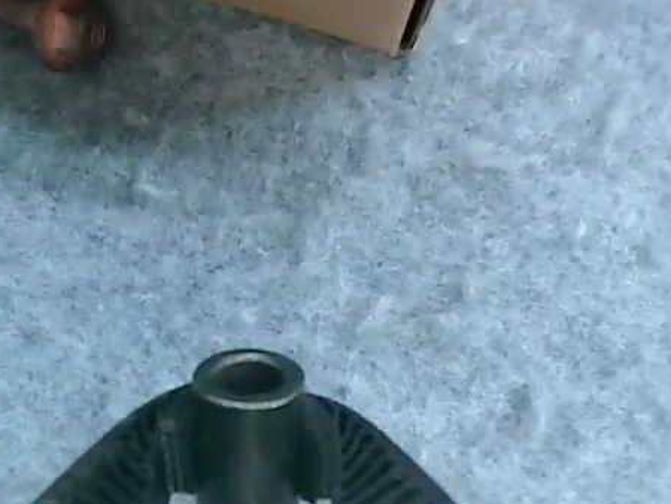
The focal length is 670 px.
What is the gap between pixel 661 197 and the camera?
6.51 inches

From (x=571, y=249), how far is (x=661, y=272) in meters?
0.022

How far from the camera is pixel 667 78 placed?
168mm

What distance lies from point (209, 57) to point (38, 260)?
0.212 feet

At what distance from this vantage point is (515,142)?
0.166 meters

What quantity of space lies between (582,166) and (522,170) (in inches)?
0.57

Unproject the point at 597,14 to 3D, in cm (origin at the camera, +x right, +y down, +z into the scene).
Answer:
(6.4, -5.8, 16.9)

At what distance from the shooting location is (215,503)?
11.2 cm

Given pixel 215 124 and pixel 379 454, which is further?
pixel 215 124

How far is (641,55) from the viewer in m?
0.169

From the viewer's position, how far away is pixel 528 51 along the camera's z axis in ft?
0.553

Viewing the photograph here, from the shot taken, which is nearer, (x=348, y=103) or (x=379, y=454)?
(x=379, y=454)

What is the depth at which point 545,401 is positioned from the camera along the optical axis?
16.0 cm

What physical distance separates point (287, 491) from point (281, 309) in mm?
56

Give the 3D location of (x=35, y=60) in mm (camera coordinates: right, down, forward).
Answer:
(-74, -47, 167)

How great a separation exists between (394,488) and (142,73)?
11.9 centimetres

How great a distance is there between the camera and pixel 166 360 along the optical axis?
6.32 inches

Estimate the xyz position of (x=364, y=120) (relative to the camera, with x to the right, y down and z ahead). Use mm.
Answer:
(7, -32, 167)

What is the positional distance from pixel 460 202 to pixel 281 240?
0.146 ft

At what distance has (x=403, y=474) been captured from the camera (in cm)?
10.0
